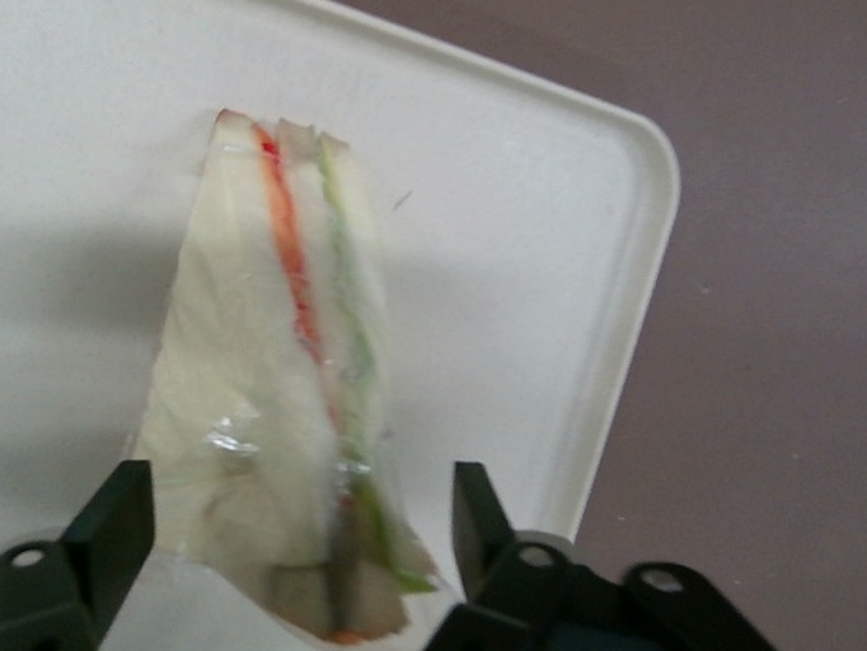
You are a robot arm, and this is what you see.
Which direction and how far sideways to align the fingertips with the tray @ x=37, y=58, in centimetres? Left: 8.2 centimetres.
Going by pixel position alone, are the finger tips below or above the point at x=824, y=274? Below.
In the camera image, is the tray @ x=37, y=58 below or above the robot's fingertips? Above.
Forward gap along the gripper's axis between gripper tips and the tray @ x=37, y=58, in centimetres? 4.6 centimetres.
